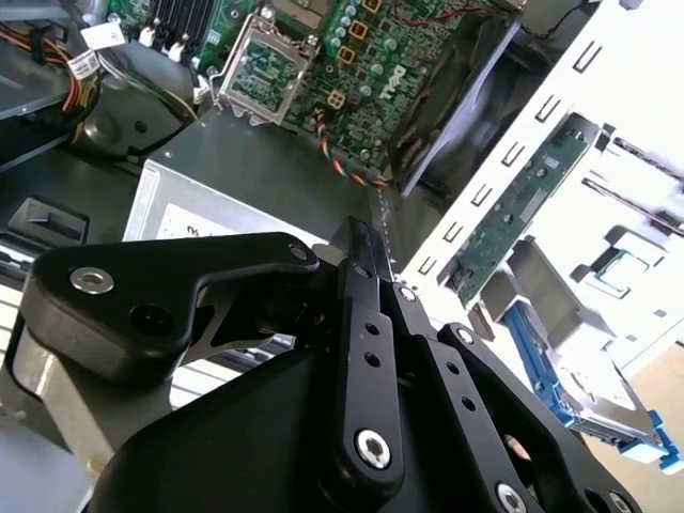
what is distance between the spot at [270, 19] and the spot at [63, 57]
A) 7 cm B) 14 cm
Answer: B)
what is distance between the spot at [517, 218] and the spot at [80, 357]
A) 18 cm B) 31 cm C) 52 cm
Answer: B)
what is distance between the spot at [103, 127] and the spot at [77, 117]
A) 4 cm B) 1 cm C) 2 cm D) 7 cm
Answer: D)
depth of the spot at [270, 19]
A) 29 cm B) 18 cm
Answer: A)
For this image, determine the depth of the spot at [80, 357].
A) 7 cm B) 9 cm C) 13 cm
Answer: A)
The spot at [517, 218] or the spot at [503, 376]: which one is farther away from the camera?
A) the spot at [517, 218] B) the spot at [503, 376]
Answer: A)
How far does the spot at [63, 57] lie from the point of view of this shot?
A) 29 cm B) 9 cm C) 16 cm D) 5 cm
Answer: A)
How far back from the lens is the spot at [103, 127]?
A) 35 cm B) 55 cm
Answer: A)
